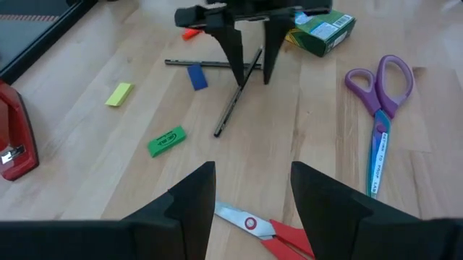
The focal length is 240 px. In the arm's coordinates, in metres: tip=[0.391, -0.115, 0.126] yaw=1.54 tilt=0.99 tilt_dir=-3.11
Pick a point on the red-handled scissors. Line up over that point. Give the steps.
Red-handled scissors: pixel (253, 224)
Going straight down, the gripper lands at: (258, 236)
Gap right in the picture ≈ -0.004 m
Gap up in the picture ≈ 0.010 m
Picture right, in the arm's axes = (cos(yaw), sin(yaw)) = (cos(1.54), sin(1.54)) = (0.031, 1.000)
Picture up, in the arm's axes = (-sin(yaw), cos(yaw)) = (-1.000, 0.031)
Move = gap right × picture right + gap up × picture up = -0.004 × (0.031, 1.000) + 0.010 × (-1.000, 0.031) = (-0.010, -0.004) m
Goal = tip + move = (0.391, -0.115) + (-0.010, -0.004) = (0.381, -0.119) m
Distance to move = √((-0.010)² + (-0.004)²) = 0.011 m
Already lined up (within 0.02 m)? 0.011 < 0.02, so yes
